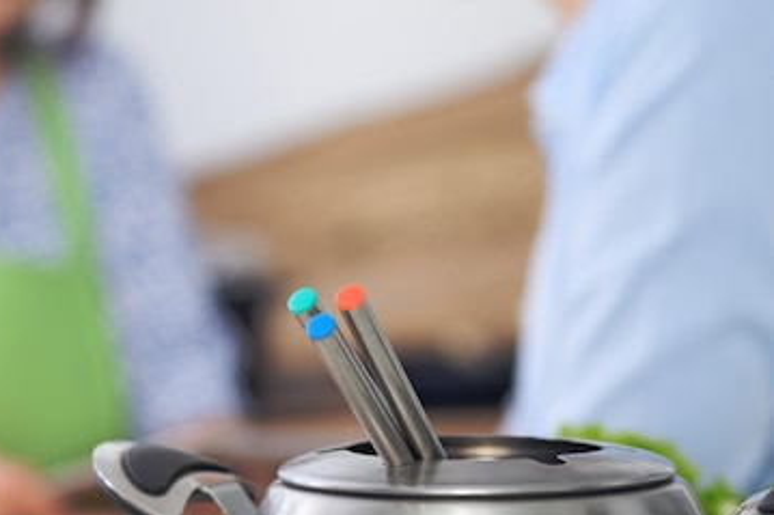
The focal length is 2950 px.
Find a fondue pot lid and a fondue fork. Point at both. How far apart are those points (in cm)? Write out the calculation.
Fondue pot lid: at (481, 470), depth: about 96.9 cm
Fondue fork: at (387, 371), depth: about 96.9 cm
Offset across the image: about 4.5 cm
Depth offset = 96.9 - 96.9 = 0.0 cm
Straight-line distance = sqrt(offset across the image^2 + depth offset^2) = sqrt(4.5^2 + 0.0^2) = 4.5 cm
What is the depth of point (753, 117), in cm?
139.9
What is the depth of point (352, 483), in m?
0.977
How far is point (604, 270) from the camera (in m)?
1.434
